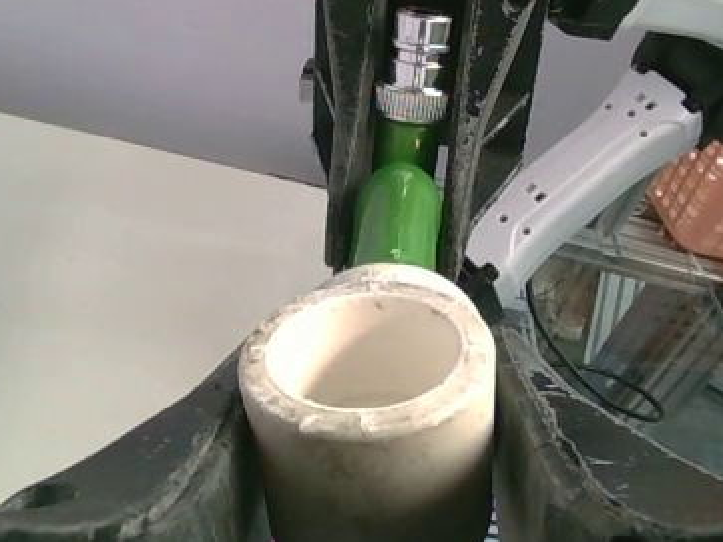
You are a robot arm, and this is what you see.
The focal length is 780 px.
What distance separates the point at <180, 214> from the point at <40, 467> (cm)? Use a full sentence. The point at <180, 214> and the point at <40, 467> are 27.8 cm apart.
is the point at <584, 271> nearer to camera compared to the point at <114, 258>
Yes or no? no
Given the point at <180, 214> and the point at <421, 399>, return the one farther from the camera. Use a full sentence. Comparing how far the point at <180, 214> and the point at <421, 399> are from the camera, the farther is the point at <180, 214>.
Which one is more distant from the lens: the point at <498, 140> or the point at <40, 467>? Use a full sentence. Between the point at <498, 140> and the point at <40, 467>, the greater distance from the camera belongs to the point at <40, 467>.
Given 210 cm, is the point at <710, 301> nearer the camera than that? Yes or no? yes
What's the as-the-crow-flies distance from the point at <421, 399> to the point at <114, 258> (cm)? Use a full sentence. A string stretched from the point at <421, 399> to the point at <114, 258> would measure 60.2 cm.
